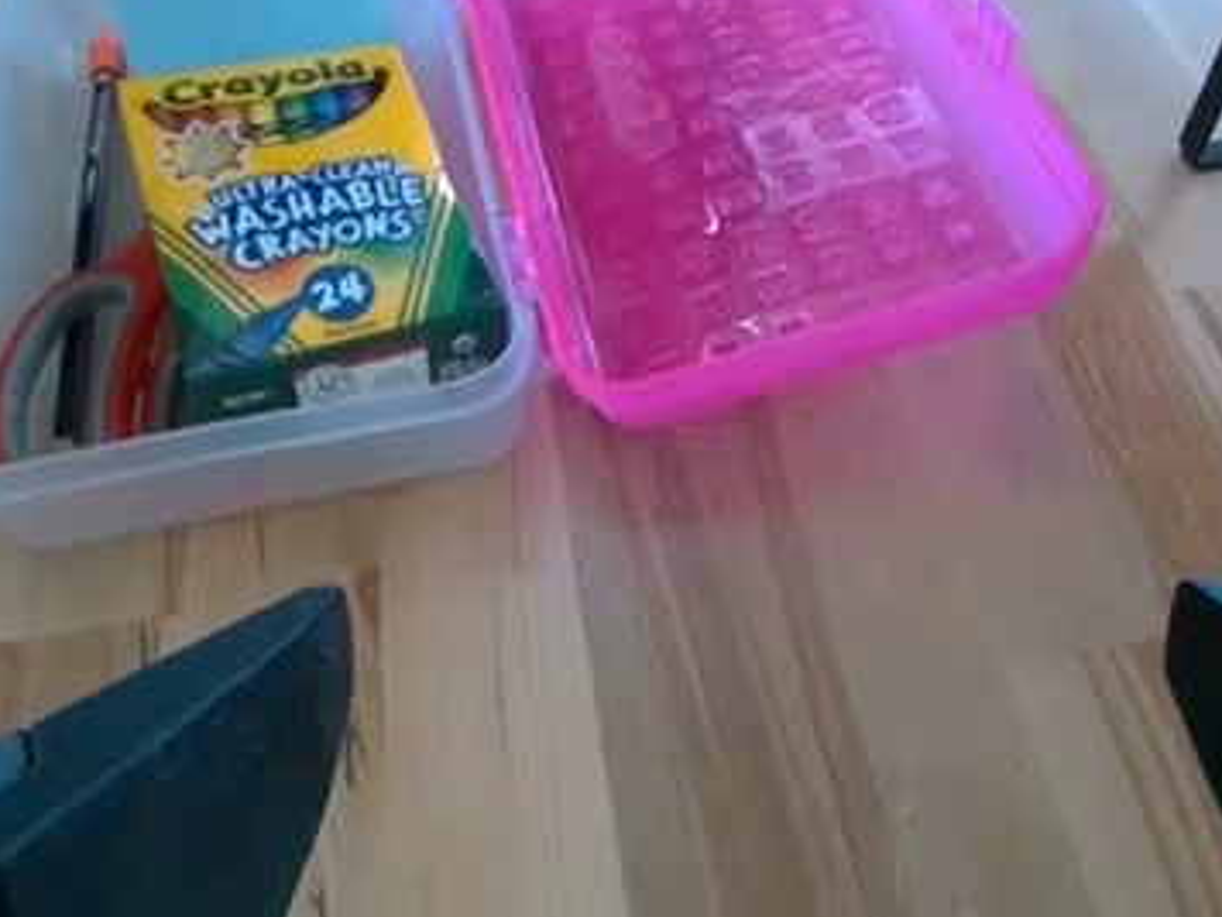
Question: What would you say the width of the yellow-green crayon box is in centimeters? No need to be exact.
Answer: 7 centimetres

Question: how far away is the lid at column 804, row 190 from the camera in this shot
(in centimeters) No need to be exact.
Answer: 32 centimetres

